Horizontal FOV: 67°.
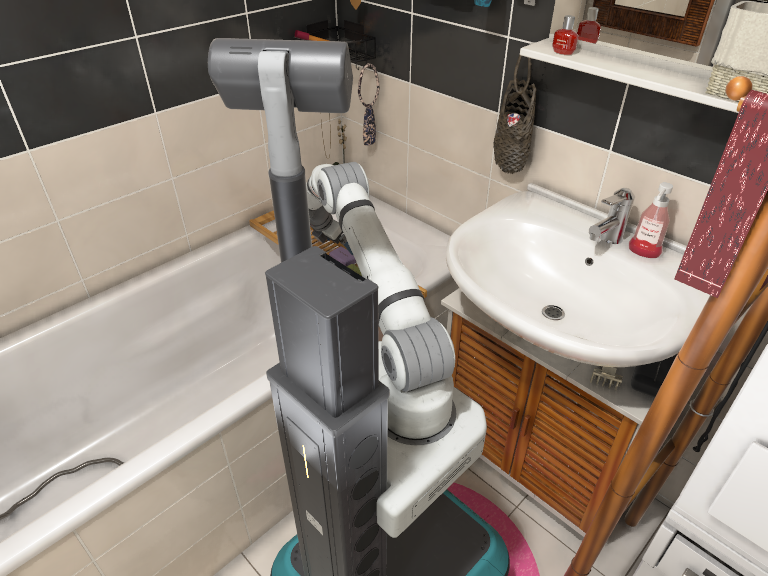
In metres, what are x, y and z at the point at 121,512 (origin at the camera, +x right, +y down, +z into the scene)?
(-0.568, 0.486, 1.250)

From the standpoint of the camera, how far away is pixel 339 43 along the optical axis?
748 mm

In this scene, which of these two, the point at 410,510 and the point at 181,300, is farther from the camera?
the point at 181,300

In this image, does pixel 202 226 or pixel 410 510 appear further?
pixel 202 226

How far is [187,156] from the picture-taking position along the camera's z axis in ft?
5.634

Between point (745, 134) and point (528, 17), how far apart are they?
87.9 centimetres

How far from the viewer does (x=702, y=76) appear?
1161 millimetres

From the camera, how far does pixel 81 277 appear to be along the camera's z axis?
165.2cm

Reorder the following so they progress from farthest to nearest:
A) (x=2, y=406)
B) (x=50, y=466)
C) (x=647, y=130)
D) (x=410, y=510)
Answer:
(x=50, y=466) → (x=2, y=406) → (x=647, y=130) → (x=410, y=510)

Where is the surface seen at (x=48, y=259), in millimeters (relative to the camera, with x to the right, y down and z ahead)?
(-907, -77, 1560)

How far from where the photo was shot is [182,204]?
1.779 metres

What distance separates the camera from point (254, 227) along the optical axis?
6.454 ft

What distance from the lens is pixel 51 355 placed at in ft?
5.301

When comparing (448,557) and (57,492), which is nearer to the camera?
(448,557)

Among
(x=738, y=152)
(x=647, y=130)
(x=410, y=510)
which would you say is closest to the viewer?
(x=738, y=152)

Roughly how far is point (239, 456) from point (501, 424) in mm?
743

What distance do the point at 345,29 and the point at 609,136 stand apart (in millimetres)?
940

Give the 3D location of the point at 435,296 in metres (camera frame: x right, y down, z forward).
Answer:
(0.162, 0.027, 1.812)

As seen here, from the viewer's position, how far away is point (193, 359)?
1952 mm

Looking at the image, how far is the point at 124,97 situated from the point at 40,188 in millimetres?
316

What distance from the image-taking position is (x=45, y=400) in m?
1.648

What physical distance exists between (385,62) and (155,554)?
59.80 inches

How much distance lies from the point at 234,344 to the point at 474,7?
4.362 feet
